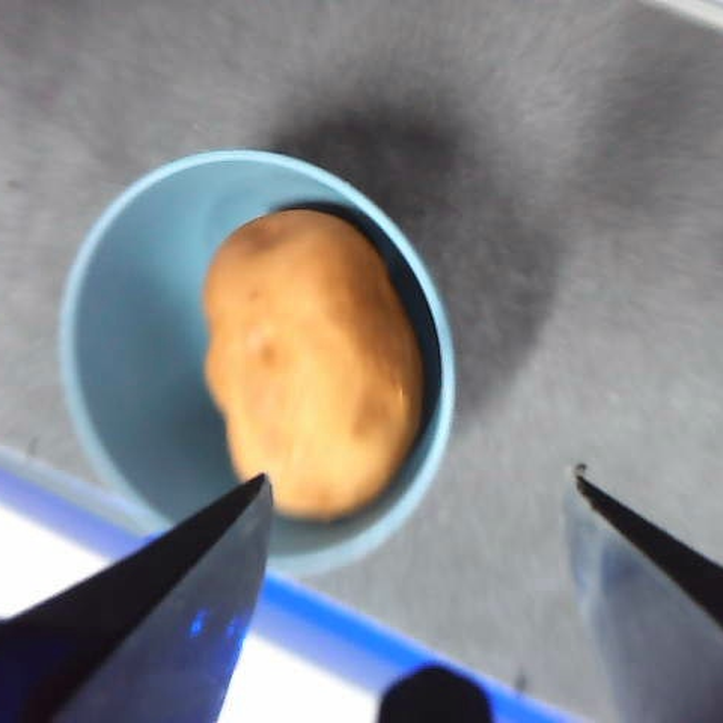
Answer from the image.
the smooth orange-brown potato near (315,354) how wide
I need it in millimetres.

63 millimetres

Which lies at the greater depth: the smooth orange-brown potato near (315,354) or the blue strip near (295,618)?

the blue strip

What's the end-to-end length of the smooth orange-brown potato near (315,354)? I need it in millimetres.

94 millimetres

